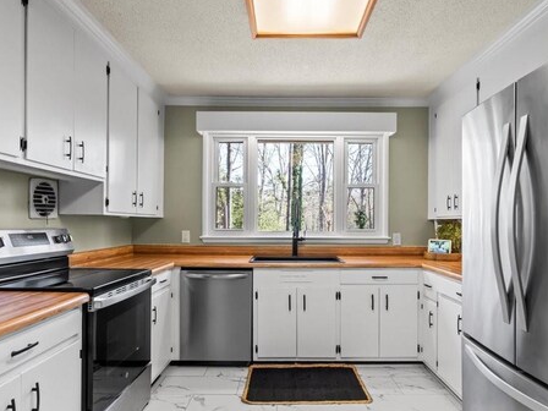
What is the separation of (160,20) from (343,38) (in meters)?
1.12

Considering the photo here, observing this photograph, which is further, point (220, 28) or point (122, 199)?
point (122, 199)

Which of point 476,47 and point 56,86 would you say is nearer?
point 56,86

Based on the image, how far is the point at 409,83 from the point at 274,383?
270cm

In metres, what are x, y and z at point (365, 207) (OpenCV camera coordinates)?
(0.92, 0.02, 4.07)

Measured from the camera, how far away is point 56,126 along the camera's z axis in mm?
2178

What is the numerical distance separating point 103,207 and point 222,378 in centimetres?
154

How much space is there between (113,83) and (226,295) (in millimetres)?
1785

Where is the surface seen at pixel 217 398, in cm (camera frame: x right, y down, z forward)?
(-39, 131, 273)

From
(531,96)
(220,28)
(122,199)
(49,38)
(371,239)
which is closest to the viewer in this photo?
(531,96)

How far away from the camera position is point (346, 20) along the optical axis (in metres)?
2.52

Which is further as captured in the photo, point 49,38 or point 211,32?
point 211,32

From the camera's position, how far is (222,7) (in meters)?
2.34

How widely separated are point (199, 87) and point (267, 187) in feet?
3.66

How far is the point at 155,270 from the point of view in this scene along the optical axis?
2.87 m

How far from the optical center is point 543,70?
1.36 meters

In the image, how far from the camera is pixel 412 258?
12.3 feet

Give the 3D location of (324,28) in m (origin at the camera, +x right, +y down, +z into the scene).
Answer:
(0.32, -1.10, 2.61)

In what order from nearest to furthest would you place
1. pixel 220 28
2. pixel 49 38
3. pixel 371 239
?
pixel 49 38 < pixel 220 28 < pixel 371 239

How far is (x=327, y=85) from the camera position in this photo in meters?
3.56

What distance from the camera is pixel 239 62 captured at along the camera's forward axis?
3.11m

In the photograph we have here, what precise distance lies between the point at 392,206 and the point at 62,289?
302 centimetres

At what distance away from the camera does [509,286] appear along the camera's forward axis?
4.82 feet
